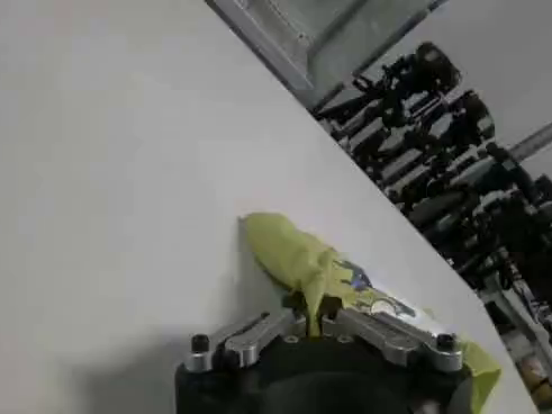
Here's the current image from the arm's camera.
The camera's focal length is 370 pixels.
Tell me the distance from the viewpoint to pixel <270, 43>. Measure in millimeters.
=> 913 mm
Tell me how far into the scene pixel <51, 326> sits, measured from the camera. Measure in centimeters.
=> 12.5 cm
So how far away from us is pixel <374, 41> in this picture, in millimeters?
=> 887 mm
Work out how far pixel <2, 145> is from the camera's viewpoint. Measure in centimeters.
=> 15.1 cm
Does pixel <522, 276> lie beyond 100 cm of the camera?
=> yes
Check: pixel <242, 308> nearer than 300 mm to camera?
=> yes
